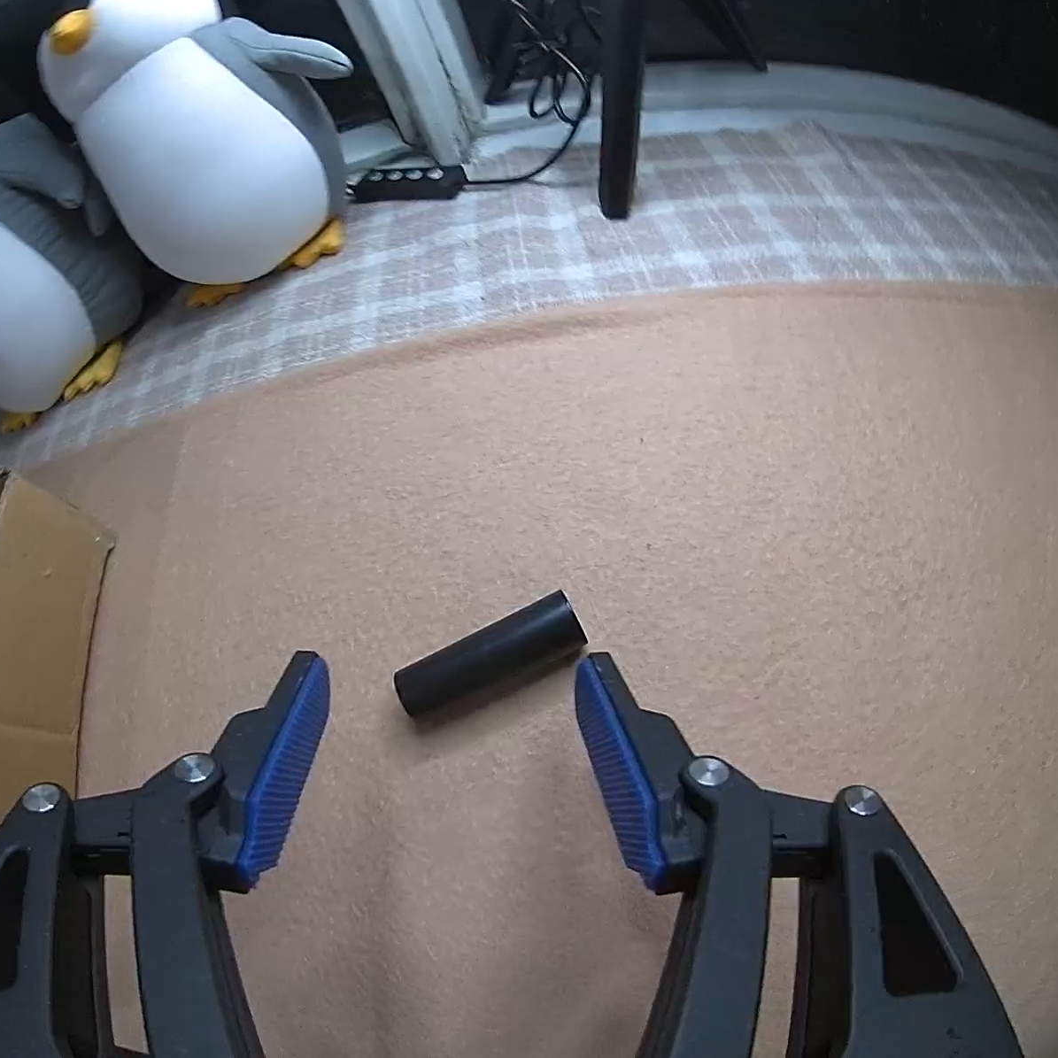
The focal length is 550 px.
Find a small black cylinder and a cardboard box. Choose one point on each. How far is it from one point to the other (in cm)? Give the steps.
Small black cylinder: at (543, 632), depth ~ 13.7 cm
Cardboard box: at (2, 560), depth ~ 15.9 cm
Offset in the image plane ~ 19.8 cm
Depth offset = 15.9 - 13.7 = 2.2 cm
Total distance = sqrt(offset in the image plane**2 + depth offset**2) = sqrt(19.8**2 + 2.2**2) = 19.9 cm
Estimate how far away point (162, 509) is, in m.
0.22
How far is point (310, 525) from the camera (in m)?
0.19
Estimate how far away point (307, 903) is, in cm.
13.6
